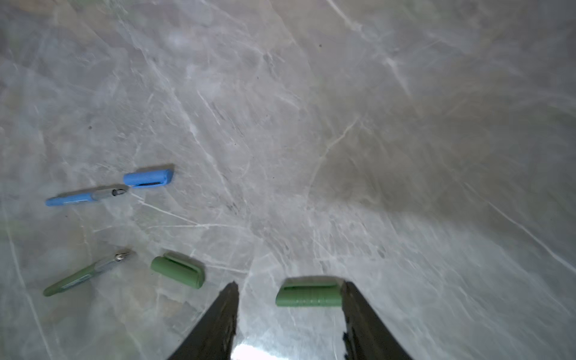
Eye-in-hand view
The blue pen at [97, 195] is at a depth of 9in.
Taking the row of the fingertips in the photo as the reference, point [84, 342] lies below it.
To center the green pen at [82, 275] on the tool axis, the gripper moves 9in to the left and 4in down.
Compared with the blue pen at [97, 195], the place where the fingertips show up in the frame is lower.
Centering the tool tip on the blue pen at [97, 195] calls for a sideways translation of 9in to the left.
